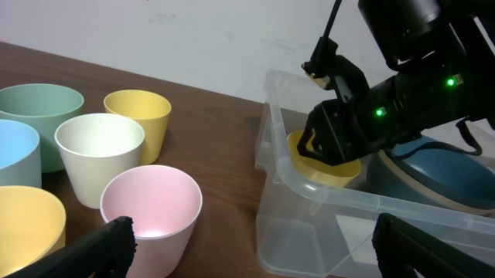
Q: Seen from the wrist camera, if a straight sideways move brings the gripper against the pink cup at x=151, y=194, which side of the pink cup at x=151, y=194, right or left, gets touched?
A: Right
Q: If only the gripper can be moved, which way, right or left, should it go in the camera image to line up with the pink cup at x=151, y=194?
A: Left
